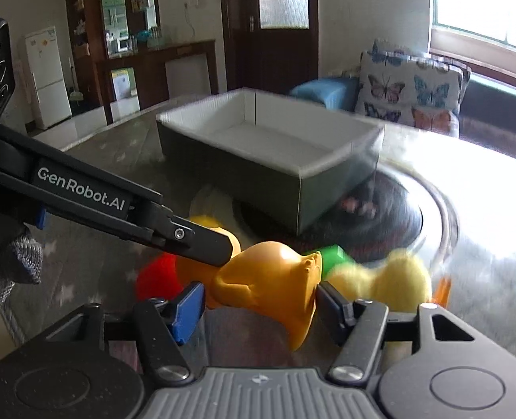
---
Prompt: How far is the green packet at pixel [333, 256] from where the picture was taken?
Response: In camera coordinates, the green packet at pixel [333, 256] has a depth of 0.234 metres.

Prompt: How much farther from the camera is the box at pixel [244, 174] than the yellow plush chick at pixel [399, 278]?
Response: The box at pixel [244, 174] sits deeper in the scene than the yellow plush chick at pixel [399, 278], by 0.149 metres.

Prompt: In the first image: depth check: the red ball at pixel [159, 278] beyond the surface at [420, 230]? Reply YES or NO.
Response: NO

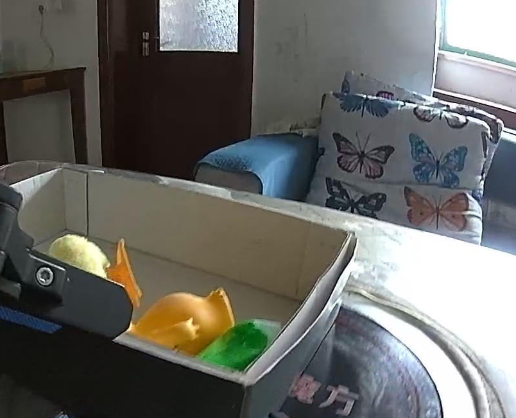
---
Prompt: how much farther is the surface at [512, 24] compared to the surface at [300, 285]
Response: The surface at [512, 24] is farther from the camera than the surface at [300, 285] by 1.873 metres.

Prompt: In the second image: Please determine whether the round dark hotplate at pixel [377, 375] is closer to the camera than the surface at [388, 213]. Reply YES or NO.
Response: YES

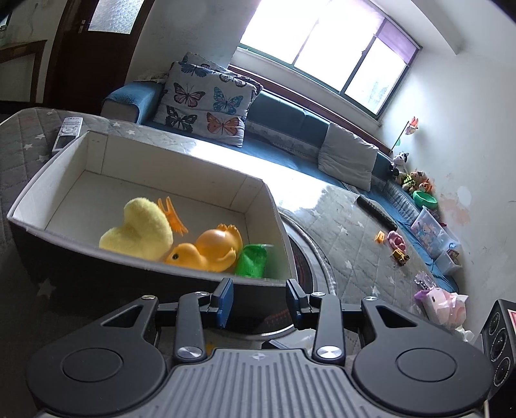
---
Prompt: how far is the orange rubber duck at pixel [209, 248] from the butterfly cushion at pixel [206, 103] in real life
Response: The distance of the butterfly cushion at pixel [206, 103] from the orange rubber duck at pixel [209, 248] is about 1.444 metres.

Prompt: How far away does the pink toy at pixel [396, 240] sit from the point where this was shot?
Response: Seen from the camera, the pink toy at pixel [396, 240] lies at a depth of 0.597 metres.

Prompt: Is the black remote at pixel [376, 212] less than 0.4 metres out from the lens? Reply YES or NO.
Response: NO

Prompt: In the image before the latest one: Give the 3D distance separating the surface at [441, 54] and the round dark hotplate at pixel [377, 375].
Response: Measured in 3D, the distance from the surface at [441, 54] to the round dark hotplate at pixel [377, 375] is 2.395 metres.

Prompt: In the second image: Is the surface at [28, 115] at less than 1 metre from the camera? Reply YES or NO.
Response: NO

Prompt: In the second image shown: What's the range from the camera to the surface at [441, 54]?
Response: As far as I can tell, the surface at [441, 54] is 2.307 metres from the camera.

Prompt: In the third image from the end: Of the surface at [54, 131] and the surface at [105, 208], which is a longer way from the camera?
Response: Of the surface at [54, 131] and the surface at [105, 208], the more distant from the viewpoint is the surface at [54, 131].

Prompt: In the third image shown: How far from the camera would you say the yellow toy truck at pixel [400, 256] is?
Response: Looking through the camera, the yellow toy truck at pixel [400, 256] is about 0.530 metres away.

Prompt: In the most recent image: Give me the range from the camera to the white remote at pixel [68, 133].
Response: The distance from the camera to the white remote at pixel [68, 133] comes out to 0.316 metres.

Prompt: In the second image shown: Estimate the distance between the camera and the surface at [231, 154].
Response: The range from the camera to the surface at [231, 154] is 1.427 metres.

